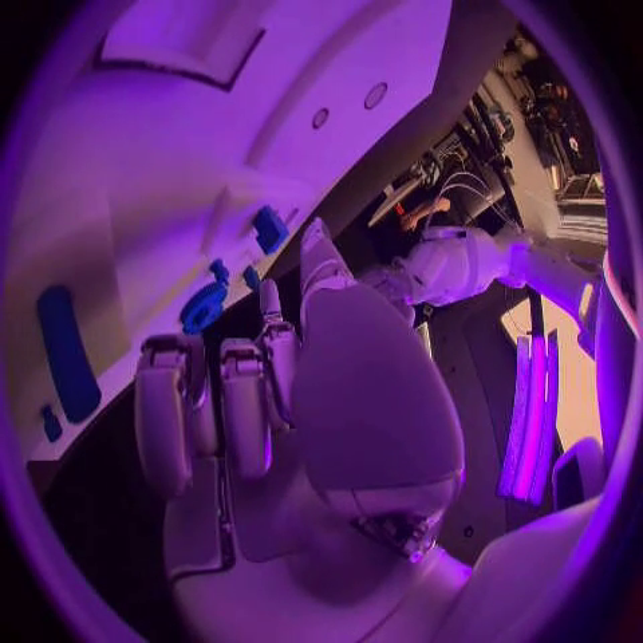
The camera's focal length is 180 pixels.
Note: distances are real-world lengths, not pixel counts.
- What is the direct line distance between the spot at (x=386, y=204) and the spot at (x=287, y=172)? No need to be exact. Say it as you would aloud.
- one thousand five hundred thirty-five millimetres
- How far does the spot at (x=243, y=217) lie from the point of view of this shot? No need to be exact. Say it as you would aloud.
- one hundred twenty-one millimetres
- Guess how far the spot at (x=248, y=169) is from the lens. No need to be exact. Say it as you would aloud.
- eighty-nine millimetres
